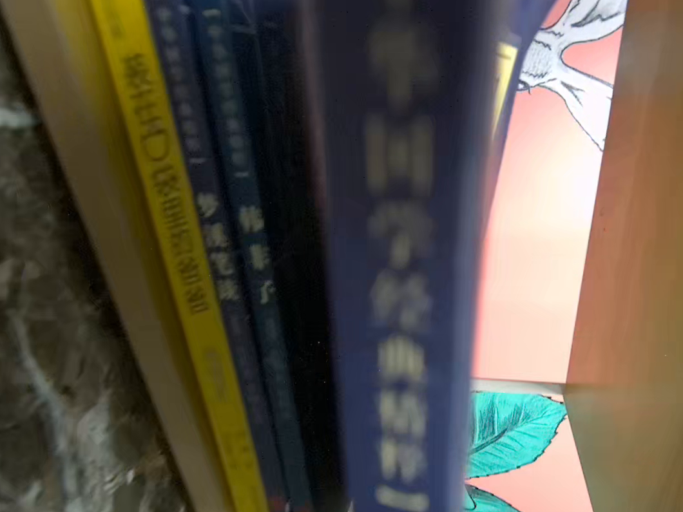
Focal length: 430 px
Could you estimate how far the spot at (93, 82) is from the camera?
About 106 mm

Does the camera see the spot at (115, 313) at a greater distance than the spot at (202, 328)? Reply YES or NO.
YES

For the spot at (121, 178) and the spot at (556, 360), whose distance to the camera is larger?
The spot at (556, 360)

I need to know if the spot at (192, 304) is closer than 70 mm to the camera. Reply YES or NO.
NO

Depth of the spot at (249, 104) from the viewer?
About 105 mm

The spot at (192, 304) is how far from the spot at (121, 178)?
About 33 mm

